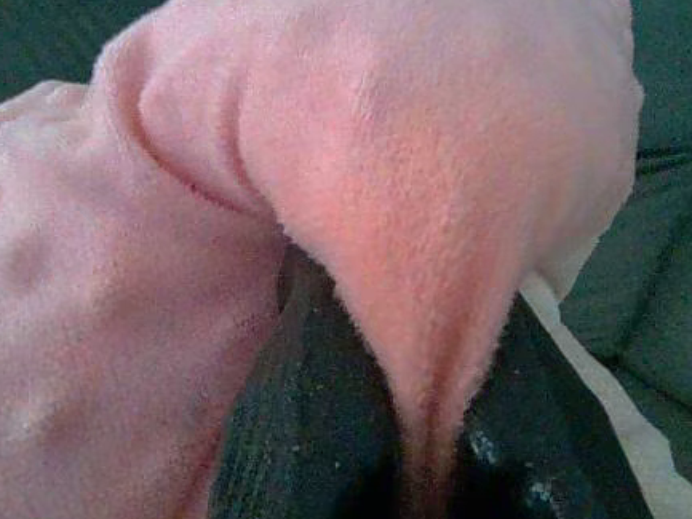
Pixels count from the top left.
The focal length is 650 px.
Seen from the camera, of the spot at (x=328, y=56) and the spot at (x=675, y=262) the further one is the spot at (x=675, y=262).
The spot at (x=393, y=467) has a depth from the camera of 2.5 inches.
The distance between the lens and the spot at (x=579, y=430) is 2.5 inches.
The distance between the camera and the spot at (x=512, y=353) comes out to 2.6 inches.
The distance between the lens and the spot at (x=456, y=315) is 2.6 inches.
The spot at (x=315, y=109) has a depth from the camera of 2.9 inches.
